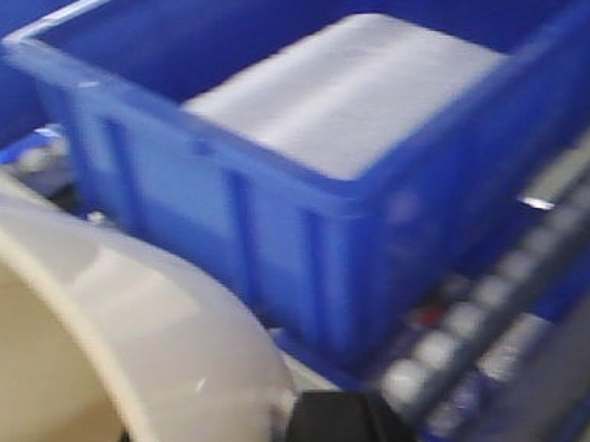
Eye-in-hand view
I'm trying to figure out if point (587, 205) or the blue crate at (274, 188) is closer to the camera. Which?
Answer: The blue crate at (274, 188)
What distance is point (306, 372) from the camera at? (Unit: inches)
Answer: Around 22.2 inches
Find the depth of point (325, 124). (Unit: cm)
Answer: Around 68.1 centimetres
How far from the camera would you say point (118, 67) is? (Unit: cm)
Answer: Around 68.4 centimetres
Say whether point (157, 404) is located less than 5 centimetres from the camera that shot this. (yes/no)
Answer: No
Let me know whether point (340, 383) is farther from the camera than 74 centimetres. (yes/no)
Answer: No
